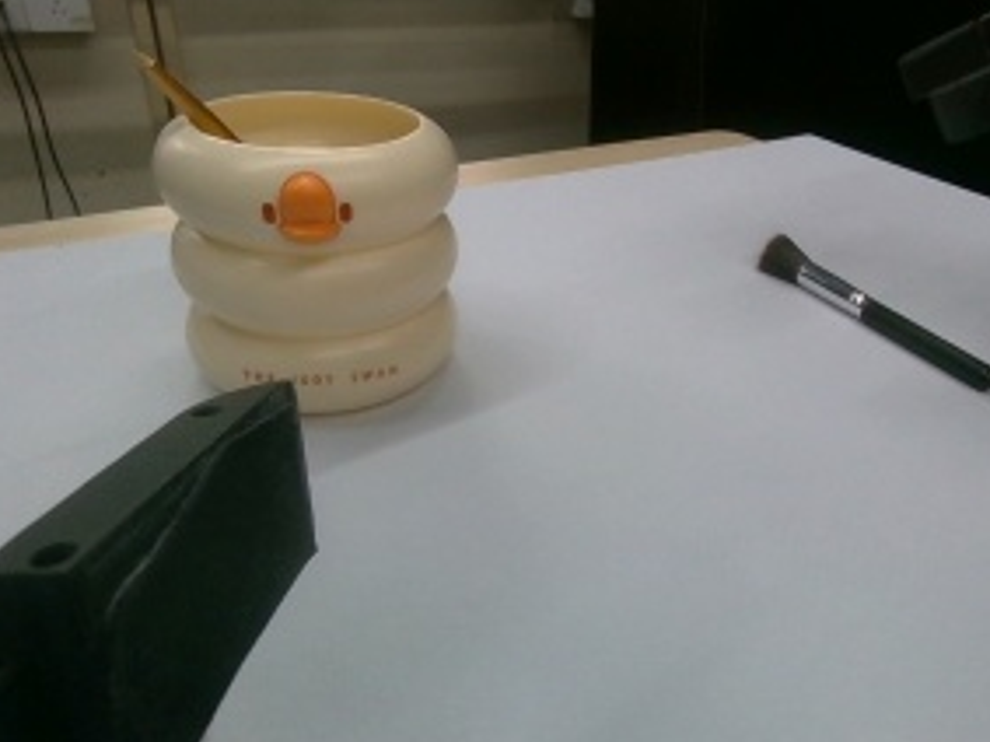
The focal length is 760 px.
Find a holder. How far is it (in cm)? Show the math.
Pixel: (309, 253)
Endpoints: (173, 239), (453, 239)
Span in the image = 453 − 173 = 280 px
Actual span ≈ 9.5 cm
Distance = focal length × actual span / span in the image = 760 × 9.5 / 280 = 25.8 cm
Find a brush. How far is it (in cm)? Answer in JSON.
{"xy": [879, 313], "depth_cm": 37.9}
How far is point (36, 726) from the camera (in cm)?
6.0
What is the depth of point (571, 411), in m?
0.298
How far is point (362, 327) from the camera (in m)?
0.265
